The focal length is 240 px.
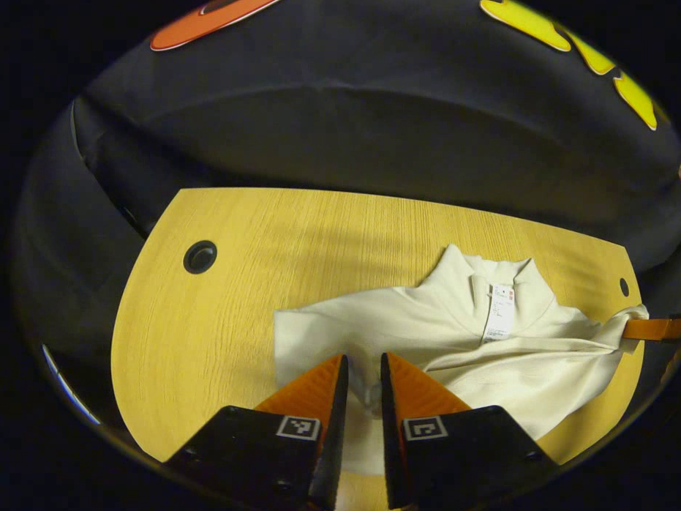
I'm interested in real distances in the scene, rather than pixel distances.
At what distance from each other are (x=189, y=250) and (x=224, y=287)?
0.307 ft

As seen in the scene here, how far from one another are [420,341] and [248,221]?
10.88 inches

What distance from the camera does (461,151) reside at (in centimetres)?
26.8

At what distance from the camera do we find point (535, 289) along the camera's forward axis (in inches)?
9.13

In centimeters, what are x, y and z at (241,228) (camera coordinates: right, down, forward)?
(-13.8, -4.3, 30.1)

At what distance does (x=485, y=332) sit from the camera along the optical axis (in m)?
0.214

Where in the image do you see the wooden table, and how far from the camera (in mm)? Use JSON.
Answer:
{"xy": [226, 300], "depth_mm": 244}

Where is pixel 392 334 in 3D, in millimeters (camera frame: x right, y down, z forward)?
(51, 89, 217)

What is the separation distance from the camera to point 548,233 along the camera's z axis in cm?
30.6

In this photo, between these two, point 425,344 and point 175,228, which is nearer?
point 425,344

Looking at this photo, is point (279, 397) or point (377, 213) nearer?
point (279, 397)

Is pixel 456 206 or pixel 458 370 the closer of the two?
pixel 458 370

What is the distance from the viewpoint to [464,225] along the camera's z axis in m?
0.304

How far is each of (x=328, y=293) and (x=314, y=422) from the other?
0.185 m

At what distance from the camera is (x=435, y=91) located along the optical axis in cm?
19.9

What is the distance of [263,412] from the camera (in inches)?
2.79

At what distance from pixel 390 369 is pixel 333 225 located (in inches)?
8.70

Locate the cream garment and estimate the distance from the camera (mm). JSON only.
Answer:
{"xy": [460, 337], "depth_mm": 214}

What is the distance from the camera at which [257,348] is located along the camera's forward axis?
0.215 m
